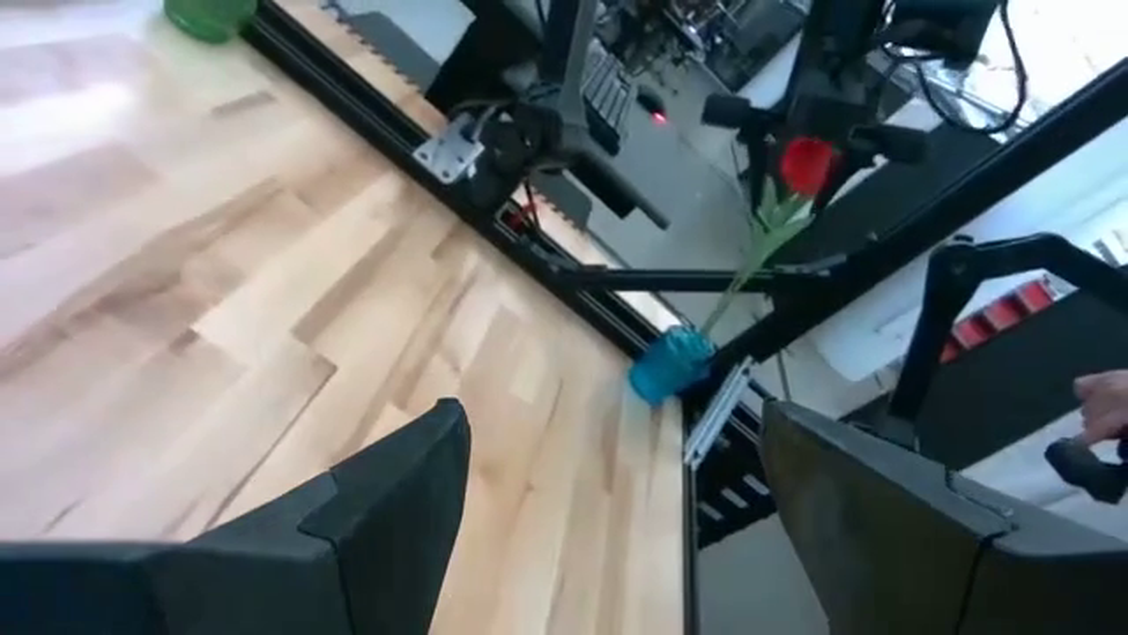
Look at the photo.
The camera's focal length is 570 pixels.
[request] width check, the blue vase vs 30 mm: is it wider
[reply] yes
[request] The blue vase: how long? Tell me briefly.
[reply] 103 mm, roughly.
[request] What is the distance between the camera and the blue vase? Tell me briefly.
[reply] Roughly 672 mm.
